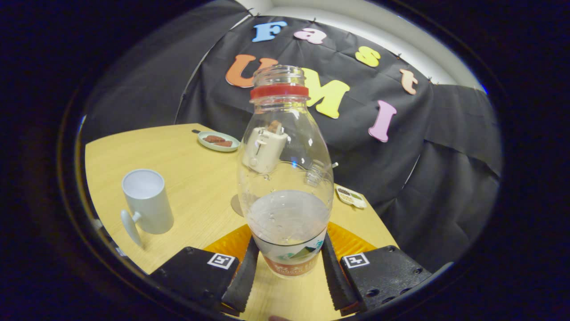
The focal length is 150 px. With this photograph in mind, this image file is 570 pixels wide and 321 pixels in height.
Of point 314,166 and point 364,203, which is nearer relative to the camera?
point 314,166

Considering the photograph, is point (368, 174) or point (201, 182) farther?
point (368, 174)

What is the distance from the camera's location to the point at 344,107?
73.2 cm

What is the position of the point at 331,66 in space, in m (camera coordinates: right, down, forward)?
(0.268, -0.729, 0.695)

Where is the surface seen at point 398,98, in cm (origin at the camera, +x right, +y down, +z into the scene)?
(74.5, -53.1, 67.8)

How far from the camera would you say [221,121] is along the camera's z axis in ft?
2.62

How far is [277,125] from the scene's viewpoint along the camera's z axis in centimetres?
7.4

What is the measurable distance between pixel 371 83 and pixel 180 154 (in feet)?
3.68

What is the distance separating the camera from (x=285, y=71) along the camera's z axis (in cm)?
6.7

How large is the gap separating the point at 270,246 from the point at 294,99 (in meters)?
0.11

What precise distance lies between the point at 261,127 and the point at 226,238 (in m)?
0.10

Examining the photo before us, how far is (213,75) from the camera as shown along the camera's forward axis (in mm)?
742

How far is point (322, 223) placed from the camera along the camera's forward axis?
0.286 feet

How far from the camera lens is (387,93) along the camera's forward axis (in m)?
0.69

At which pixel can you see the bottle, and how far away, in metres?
(285, 178), 0.074 metres

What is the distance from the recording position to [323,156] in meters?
0.08

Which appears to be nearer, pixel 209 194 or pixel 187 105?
pixel 209 194

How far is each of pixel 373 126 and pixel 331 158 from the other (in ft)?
1.14

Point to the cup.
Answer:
(147, 200)
